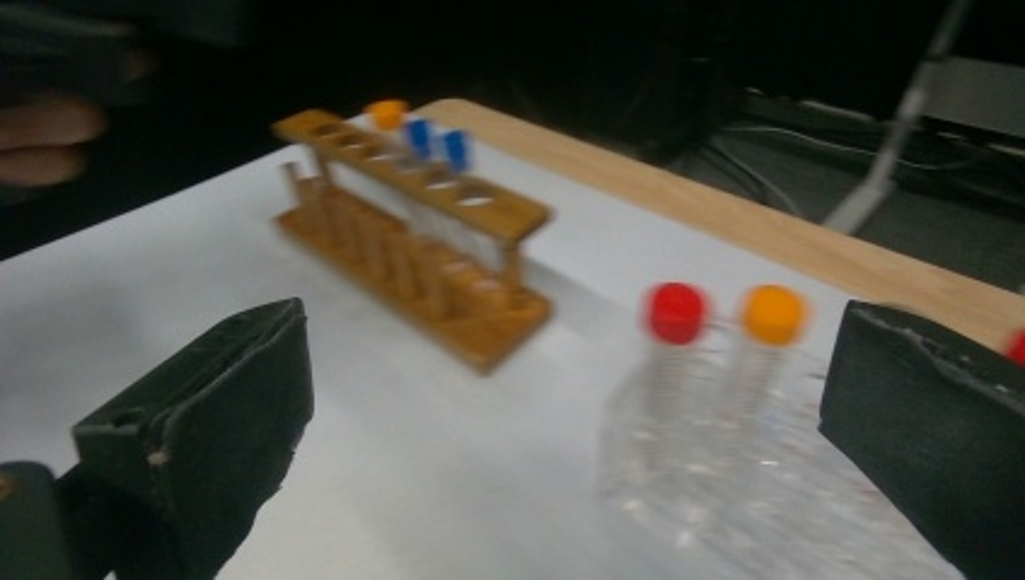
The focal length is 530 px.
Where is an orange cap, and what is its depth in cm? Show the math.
Pixel: (774, 308)
Opposite edges: (743, 315), (803, 315)
Span in pixels = 803 − 743 = 60 px
True span ≈ 1.9 cm
Distance from the camera = focal length × true span ÷ span in pixels = 530 × 1.9 ÷ 60 = 16.8 cm
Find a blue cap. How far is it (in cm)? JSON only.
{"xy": [458, 143], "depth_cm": 28.2}
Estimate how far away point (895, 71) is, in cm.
172.5
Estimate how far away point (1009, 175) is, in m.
1.512
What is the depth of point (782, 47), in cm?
187.7
